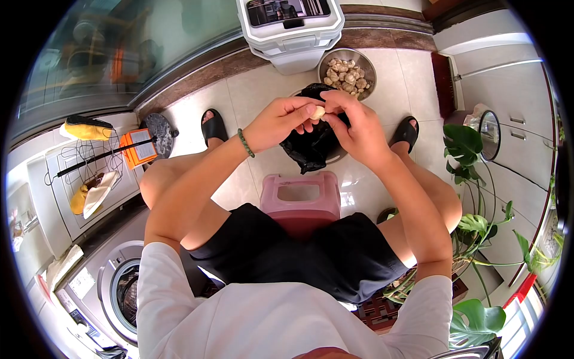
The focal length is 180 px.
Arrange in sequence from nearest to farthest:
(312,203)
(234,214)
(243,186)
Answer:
(234,214) < (312,203) < (243,186)

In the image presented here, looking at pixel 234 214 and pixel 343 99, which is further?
pixel 234 214

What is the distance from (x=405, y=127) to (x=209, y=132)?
85.2 centimetres

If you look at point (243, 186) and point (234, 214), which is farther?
point (243, 186)

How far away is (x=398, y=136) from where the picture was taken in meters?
0.682

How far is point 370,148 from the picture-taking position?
240 millimetres

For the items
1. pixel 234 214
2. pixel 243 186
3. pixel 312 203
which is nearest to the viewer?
pixel 234 214

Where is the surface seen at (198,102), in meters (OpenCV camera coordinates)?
(-0.431, -0.399, 0.727)

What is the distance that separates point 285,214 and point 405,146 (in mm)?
566

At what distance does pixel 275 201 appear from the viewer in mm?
637

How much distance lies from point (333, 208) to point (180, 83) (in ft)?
2.922

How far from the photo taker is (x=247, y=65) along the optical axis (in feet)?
2.142

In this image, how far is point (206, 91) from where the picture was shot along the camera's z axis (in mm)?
709

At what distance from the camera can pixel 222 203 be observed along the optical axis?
3.008 ft

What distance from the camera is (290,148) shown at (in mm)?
508

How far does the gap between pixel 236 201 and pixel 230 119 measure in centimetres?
40.3

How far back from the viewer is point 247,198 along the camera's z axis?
34.87 inches

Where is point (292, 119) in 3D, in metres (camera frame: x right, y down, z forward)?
(0.005, -0.099, 0.261)

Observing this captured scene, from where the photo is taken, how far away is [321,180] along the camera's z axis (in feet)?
2.417

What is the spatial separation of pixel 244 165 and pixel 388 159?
680 millimetres

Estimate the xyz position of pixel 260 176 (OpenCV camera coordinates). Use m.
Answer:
(-0.134, -0.046, 0.844)

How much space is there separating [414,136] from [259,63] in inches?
29.74
